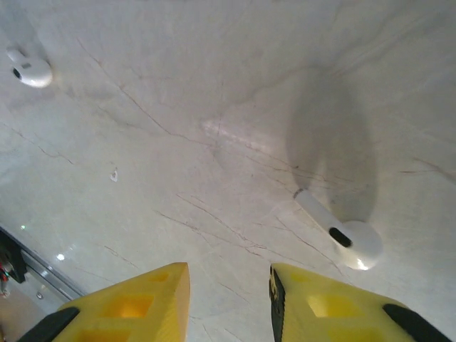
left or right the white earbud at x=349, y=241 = right
